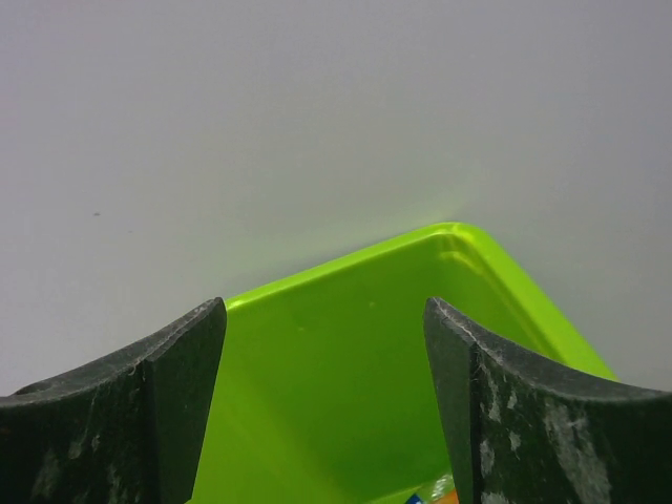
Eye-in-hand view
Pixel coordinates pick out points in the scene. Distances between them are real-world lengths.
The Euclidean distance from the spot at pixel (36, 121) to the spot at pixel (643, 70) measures 46.3 centimeters.
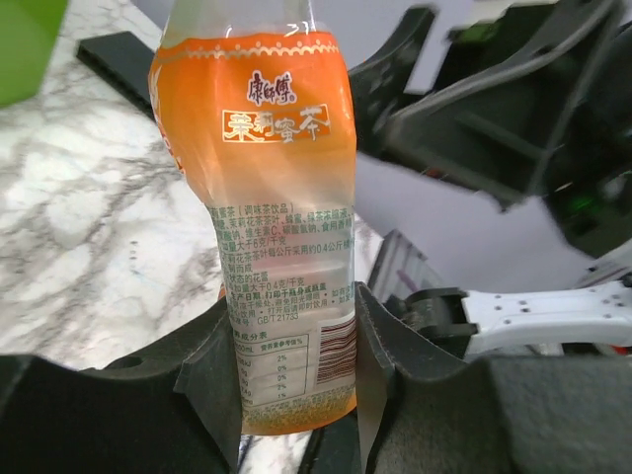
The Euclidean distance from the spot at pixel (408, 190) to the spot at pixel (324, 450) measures 47.3 centimeters.
